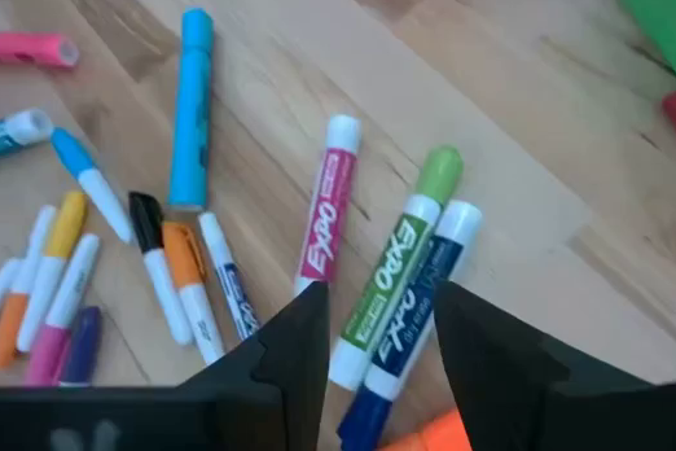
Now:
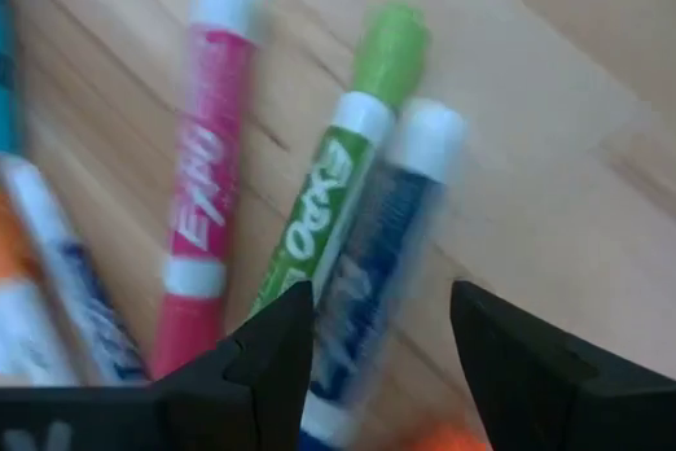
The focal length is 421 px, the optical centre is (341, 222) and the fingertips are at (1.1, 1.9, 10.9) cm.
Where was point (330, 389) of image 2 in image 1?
[386, 363]
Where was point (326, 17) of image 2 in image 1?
[403, 147]
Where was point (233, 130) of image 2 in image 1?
[342, 205]
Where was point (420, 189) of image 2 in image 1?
[452, 251]
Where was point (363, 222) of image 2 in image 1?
[419, 268]
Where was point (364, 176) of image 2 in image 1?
[422, 243]
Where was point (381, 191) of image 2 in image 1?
[430, 250]
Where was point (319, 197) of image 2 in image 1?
[396, 254]
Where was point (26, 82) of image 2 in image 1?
[213, 167]
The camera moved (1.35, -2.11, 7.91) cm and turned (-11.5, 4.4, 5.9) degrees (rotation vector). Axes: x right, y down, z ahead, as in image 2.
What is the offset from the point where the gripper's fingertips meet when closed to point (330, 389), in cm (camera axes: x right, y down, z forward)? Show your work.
Match in image 1: (386, 363)
Lens distortion: small
Without the rotation = (386, 363) rotated by (11.5, -4.4, -5.9) degrees = (362, 270)
Shift in y = 270 - 389 = -119 px
Pixels from centre = 270 - 222 = 48 px
Depth = (focal length × move down - pixels from centre × move ahead) / shift = (421 × (-2.11) - 48 × 7.91) / (-119) = (-888.31 - 379.68) / (-119) = -1267.99 / (-119) = 10.7 cm
Right of the camera = (x - centre x) × depth / focal length = (330 - 341) × 10.7 / 421 = -0.3 cm
Down from the camera = (y - centre y) × depth / focal length = (389 - 222) × 10.7 / 421 = 4.2 cm
From the fingertips = (right, down, depth) - fingertips = (-0.3, 4.2, 10.7) - (1.1, 1.9, 10.9) = (-1.4, 2.3, -0.2) cm
Between the fingers? no
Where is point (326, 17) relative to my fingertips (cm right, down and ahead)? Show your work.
Match in image 1: (403, 147)
Lens distortion: small
Without the rotation = (403, 147) rotated by (11.5, -4.4, -5.9) degrees = (360, 52)
Shift in y = 52 - 17 = 35 px
Pixels from centre = 52 - 222 = -170 px
Depth = (focal length × move down - pixels from centre × move ahead) / shift = (421 × (-2.11) - (-170) × 7.91) / 35 = (-888.31 - (-1344.7)) / 35 = 456.39 / 35 = 13.0 cm
Right of the camera = (x - centre x) × depth / focal length = (326 - 341) × 13.0 / 421 = -0.5 cm
Down from the camera = (y - centre y) × depth / focal length = (17 - 222) × 13.0 / 421 = -6.3 cm
From the fingertips = (right, down, depth) - fingertips = (-0.5, -6.3, 13.0) - (1.1, 1.9, 10.9) = (-1.6, -8.2, 2.1) cm
Between the fingers? no
